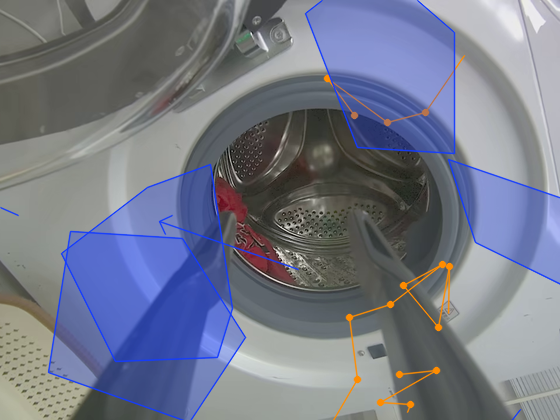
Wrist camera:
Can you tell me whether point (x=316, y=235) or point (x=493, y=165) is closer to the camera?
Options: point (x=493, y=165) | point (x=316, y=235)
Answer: point (x=493, y=165)
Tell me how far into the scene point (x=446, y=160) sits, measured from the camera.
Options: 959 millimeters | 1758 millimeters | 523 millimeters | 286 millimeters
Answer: 286 millimeters
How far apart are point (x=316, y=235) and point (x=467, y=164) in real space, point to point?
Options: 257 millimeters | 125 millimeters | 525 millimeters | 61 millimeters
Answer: 525 millimeters
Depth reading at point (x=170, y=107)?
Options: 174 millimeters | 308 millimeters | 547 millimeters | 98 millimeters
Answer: 308 millimeters
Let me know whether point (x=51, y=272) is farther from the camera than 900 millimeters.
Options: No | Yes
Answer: No
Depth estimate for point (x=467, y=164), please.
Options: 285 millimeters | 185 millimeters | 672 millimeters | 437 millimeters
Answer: 285 millimeters
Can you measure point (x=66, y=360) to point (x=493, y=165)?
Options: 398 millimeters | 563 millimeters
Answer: 563 millimeters
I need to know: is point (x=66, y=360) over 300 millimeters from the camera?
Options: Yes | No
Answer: Yes
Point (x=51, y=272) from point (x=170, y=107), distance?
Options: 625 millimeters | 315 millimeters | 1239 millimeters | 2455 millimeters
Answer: 315 millimeters
